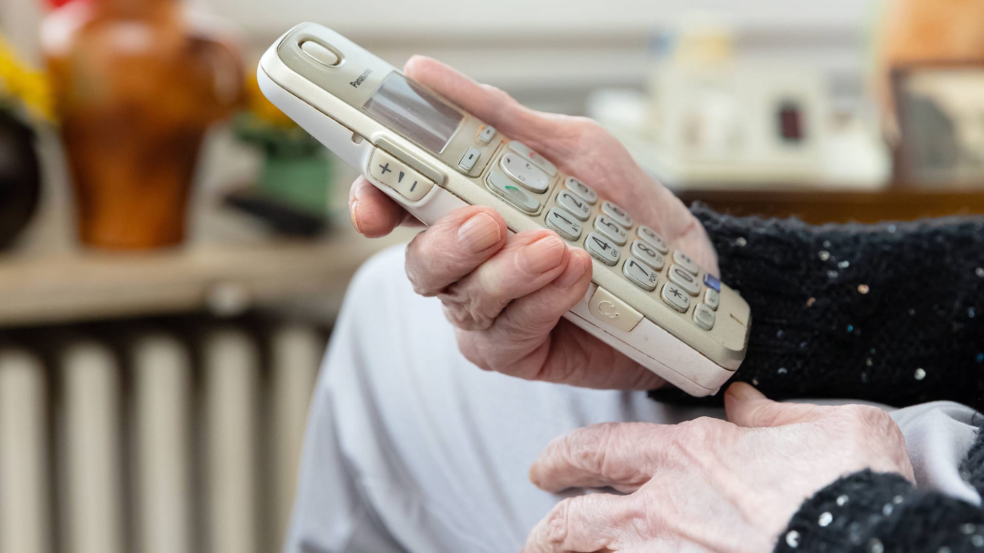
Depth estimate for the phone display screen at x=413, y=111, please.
35.4 cm from the camera.
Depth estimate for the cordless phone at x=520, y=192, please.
35.4 cm from the camera.
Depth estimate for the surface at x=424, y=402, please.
42.5 cm from the camera.
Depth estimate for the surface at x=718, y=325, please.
35.6 cm from the camera.
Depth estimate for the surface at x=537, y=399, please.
40.1 cm from the camera.
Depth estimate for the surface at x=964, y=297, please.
37.2 cm from the camera.
